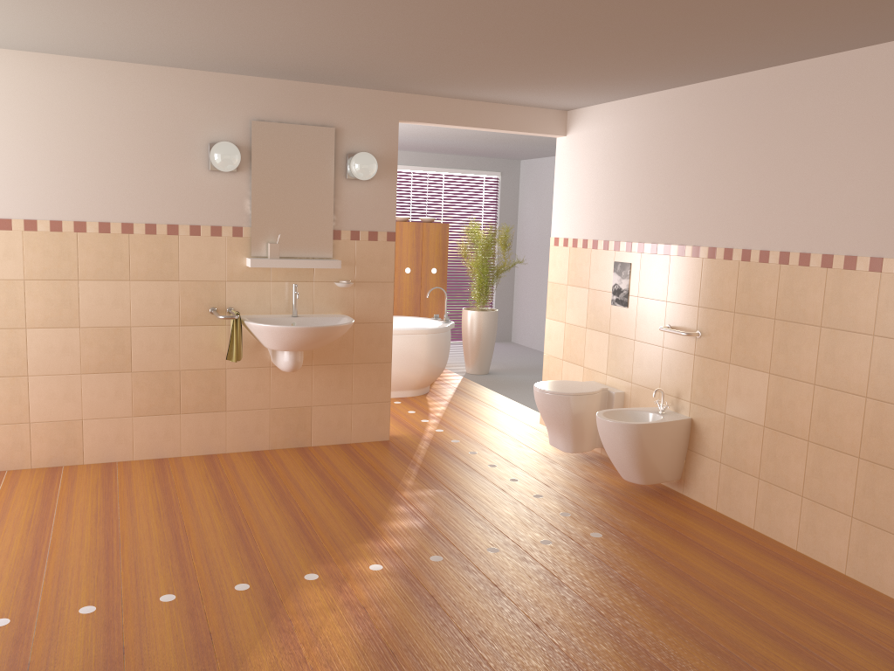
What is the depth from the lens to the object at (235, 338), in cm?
455.2
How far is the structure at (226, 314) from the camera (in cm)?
451.5
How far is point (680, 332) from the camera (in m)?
4.313
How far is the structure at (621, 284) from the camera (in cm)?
486.6
